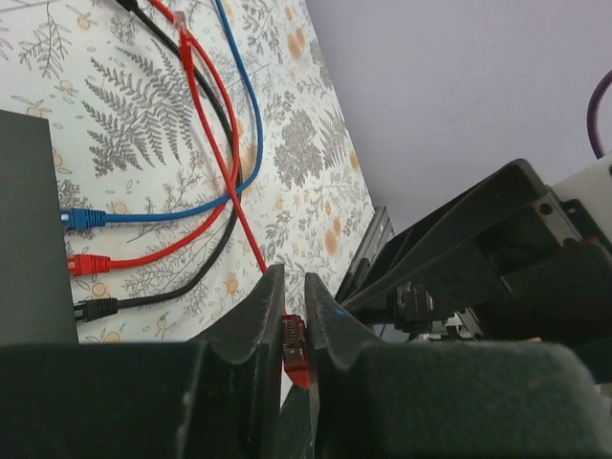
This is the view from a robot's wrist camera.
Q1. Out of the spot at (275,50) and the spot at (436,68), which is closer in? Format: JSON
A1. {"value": "spot at (275,50)"}

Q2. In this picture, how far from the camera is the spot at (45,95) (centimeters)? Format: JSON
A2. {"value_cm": 24.2}

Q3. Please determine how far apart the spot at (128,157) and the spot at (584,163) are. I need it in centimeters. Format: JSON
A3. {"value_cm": 71.3}

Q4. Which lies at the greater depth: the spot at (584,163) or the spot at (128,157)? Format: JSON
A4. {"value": "spot at (584,163)"}

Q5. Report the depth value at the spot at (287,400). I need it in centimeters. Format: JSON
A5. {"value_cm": 42.2}

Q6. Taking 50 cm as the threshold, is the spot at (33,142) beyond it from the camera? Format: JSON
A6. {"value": false}

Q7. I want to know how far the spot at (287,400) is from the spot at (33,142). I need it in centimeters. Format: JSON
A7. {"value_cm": 34.9}

